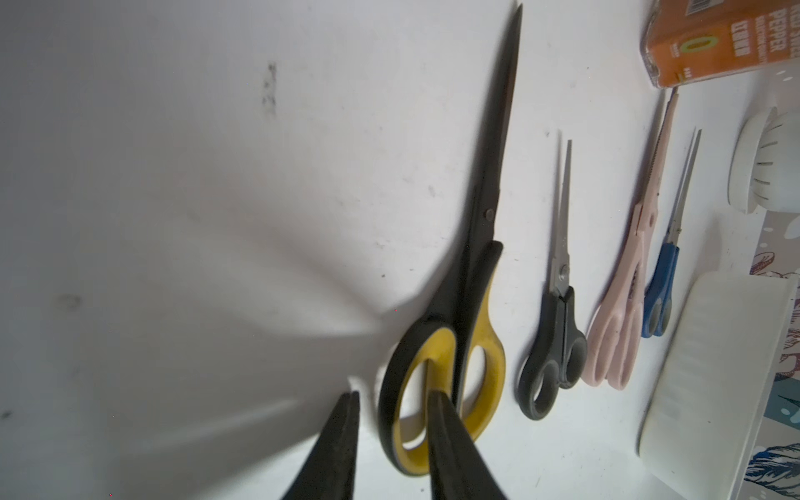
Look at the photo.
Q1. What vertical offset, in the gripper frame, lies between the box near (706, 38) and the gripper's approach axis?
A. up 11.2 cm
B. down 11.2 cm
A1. A

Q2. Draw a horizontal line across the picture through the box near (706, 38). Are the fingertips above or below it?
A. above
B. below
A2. B

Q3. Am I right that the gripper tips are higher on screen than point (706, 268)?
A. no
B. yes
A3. A

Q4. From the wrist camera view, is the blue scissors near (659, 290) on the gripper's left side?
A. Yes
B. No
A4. B

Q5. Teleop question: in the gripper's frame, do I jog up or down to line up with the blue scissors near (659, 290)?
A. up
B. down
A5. B

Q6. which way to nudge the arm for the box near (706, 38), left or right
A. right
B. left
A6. A

